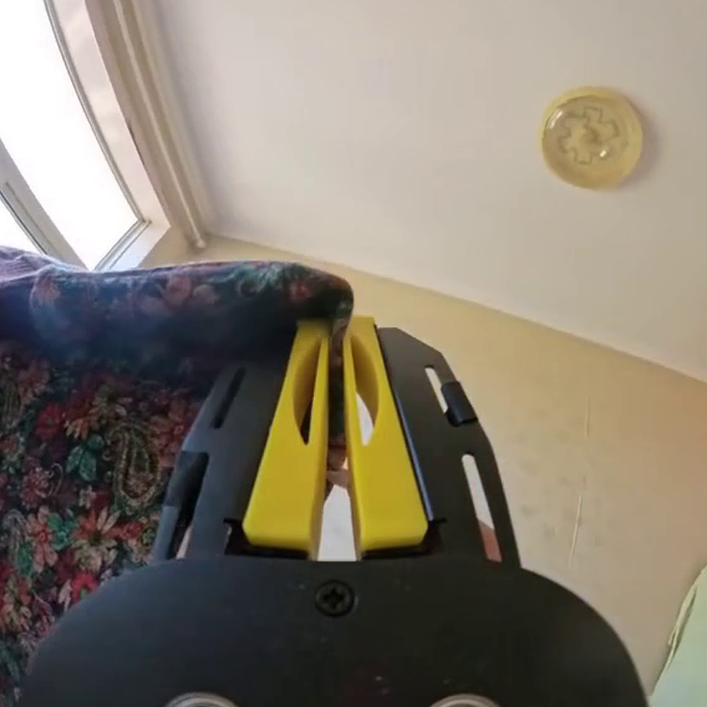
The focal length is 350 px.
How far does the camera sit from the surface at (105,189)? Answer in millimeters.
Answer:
1475 mm
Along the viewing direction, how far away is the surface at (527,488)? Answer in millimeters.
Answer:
1484 mm
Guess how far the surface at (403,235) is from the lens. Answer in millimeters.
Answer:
1720 mm
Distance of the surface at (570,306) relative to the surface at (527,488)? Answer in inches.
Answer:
38.3 in
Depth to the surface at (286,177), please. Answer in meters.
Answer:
1.621 m
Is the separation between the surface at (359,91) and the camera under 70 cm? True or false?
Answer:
false
